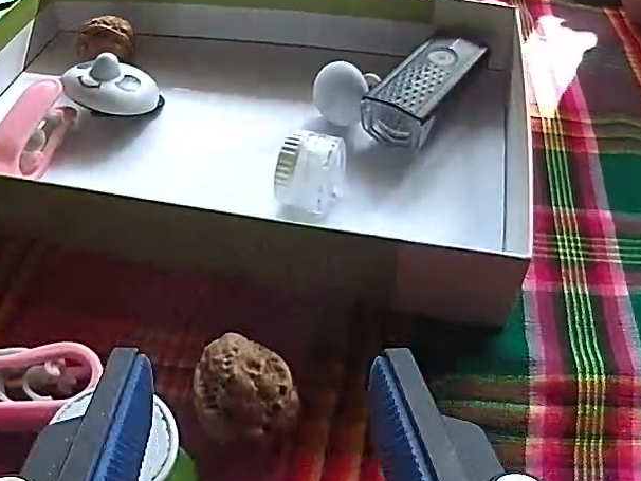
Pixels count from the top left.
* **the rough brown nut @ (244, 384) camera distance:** 15.8 cm
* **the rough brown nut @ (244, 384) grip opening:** 2.6 cm
